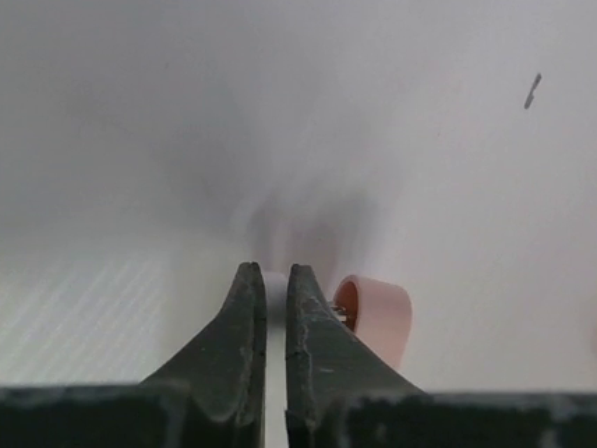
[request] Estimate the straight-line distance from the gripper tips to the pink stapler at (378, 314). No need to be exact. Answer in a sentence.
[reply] Distance from the claw tips to the pink stapler at (378, 314) is estimated at 0.03m.
